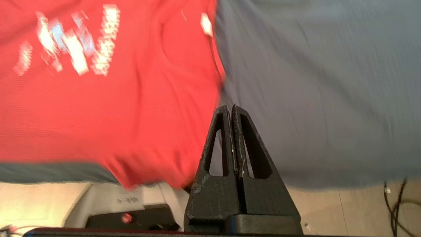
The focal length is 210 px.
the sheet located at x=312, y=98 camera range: 0.292 meters
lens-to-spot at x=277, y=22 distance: 0.323 meters
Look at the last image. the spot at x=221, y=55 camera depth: 0.326 meters
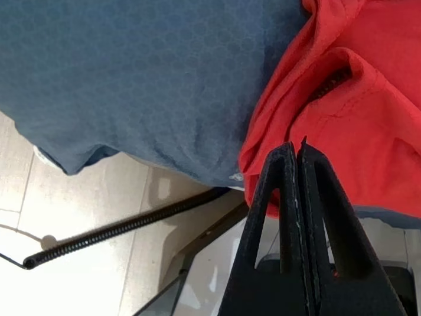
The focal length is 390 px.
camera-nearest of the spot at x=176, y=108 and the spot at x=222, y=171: The spot at x=176, y=108
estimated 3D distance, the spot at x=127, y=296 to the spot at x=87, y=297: 0.075 meters
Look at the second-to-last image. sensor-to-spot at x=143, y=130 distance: 0.320 meters
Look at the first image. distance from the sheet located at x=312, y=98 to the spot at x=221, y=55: 0.147 meters
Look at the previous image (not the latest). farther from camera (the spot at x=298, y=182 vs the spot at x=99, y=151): The spot at x=99, y=151
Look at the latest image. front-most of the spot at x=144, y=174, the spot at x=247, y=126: The spot at x=247, y=126
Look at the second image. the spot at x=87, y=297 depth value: 0.785 meters
